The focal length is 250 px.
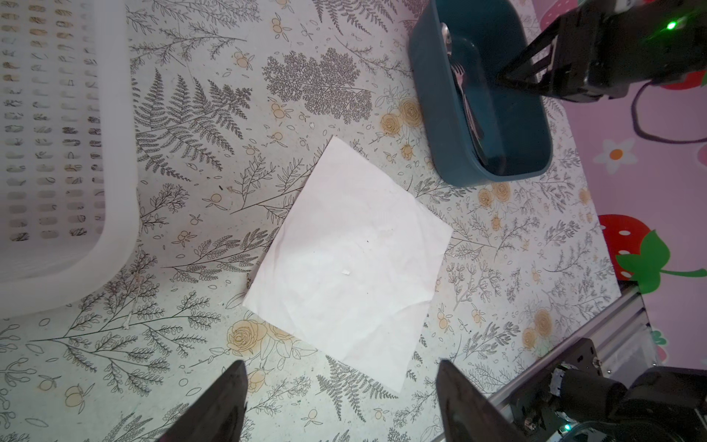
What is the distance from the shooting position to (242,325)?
22.9 cm

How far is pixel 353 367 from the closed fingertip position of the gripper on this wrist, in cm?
18.4

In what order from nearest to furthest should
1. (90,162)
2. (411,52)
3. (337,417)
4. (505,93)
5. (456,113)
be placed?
(90,162), (337,417), (456,113), (411,52), (505,93)

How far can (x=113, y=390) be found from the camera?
190 millimetres

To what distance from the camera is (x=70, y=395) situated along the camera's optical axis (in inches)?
7.14

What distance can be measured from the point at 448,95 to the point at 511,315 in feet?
0.97

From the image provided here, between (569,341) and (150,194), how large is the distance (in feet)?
1.94

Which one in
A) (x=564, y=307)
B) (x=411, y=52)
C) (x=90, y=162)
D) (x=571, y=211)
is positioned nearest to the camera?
(x=90, y=162)

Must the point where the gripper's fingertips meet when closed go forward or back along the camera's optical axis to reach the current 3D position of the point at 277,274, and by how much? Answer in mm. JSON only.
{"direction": "forward", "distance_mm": 143}

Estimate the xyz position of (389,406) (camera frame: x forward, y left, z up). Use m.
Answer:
(0.270, -0.051, -0.178)

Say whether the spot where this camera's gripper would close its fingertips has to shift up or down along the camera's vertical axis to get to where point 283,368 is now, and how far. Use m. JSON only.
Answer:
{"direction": "down", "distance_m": 0.071}

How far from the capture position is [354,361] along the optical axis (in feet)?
0.85

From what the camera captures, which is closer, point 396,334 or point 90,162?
point 90,162

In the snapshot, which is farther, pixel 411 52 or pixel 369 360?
pixel 411 52

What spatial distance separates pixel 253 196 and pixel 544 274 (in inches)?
17.55

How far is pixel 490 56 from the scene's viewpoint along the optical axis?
1.246ft

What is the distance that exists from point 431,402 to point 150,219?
0.34 metres

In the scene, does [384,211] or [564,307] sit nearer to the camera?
[384,211]

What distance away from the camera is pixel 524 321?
1.194 feet

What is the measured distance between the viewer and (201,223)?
227 mm

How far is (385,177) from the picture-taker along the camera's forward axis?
30.6cm

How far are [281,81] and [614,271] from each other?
2.363 feet

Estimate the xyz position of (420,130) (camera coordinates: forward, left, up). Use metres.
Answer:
(0.338, -0.106, 0.130)

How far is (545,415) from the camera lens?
337 mm

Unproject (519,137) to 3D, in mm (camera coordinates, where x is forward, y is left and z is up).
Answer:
(363, -259, 129)

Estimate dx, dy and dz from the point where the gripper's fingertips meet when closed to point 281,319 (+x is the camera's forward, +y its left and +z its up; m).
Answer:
(0.135, 0.056, -0.024)

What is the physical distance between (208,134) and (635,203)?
28.59 inches
